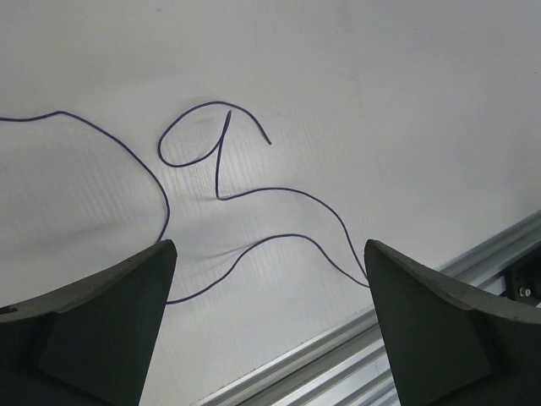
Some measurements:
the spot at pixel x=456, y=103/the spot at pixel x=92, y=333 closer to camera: the spot at pixel x=92, y=333
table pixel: x=406, y=101
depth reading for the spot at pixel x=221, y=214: 0.272 m
